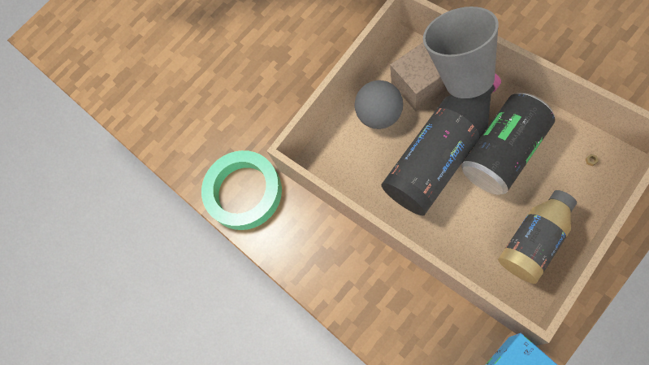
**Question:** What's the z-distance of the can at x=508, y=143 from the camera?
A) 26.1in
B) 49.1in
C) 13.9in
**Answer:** A

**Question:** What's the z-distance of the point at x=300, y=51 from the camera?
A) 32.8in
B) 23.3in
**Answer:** A

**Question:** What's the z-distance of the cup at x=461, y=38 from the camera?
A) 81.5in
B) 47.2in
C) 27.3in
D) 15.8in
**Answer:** C

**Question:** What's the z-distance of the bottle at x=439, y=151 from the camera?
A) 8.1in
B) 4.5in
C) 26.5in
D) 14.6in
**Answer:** C

